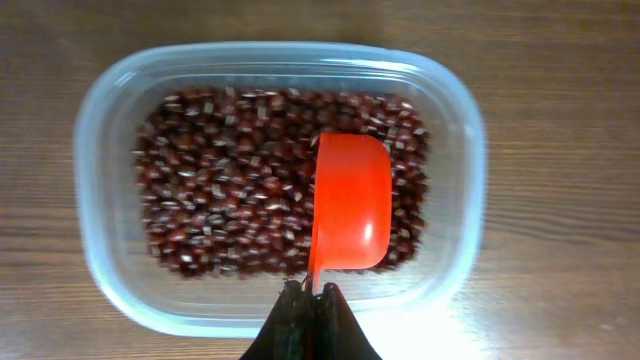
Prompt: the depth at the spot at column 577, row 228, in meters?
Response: 0.226

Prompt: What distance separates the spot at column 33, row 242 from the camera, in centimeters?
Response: 19.7

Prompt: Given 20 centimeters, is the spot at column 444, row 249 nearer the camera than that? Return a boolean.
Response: true

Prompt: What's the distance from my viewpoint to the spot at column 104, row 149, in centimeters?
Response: 12.7

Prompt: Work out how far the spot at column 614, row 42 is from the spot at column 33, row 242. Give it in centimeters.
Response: 39.4

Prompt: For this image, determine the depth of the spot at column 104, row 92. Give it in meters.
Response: 0.120

